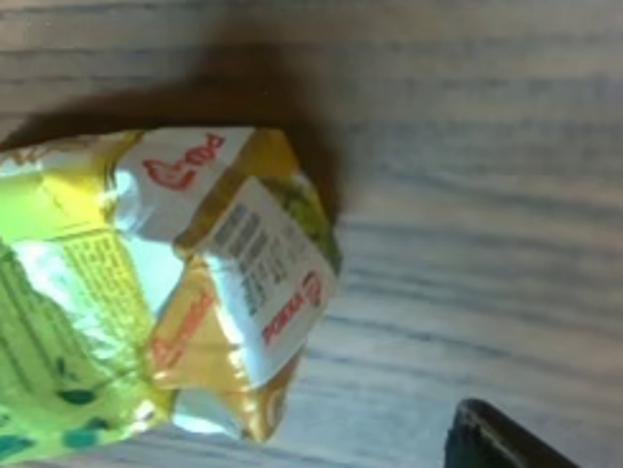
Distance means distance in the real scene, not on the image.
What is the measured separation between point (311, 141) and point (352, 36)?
23mm

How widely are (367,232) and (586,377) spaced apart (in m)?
0.054

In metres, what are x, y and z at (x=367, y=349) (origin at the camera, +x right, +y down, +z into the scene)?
(0.011, 0.025, 0.187)

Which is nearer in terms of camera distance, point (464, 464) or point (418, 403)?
point (464, 464)

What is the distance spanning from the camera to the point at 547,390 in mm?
188

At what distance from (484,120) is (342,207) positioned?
3.3 centimetres

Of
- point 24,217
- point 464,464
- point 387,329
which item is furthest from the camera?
point 387,329

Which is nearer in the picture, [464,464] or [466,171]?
[464,464]

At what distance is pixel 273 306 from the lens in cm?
13.0

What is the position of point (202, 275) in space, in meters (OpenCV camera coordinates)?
(-0.016, 0.006, 0.119)

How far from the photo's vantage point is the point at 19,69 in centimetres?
16.7

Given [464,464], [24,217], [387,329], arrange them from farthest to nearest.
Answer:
[387,329] > [24,217] > [464,464]

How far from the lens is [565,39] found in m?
0.156

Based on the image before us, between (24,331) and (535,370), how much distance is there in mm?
108

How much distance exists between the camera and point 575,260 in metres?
0.174

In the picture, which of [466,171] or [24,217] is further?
[466,171]

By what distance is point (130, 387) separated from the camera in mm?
133

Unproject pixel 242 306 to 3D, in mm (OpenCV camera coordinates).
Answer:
(-10, 10, 122)

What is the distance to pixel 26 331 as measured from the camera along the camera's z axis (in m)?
0.129

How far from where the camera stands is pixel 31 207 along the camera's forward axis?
122 millimetres

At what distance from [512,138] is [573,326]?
1.68 inches

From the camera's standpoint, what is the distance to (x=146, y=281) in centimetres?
12.0
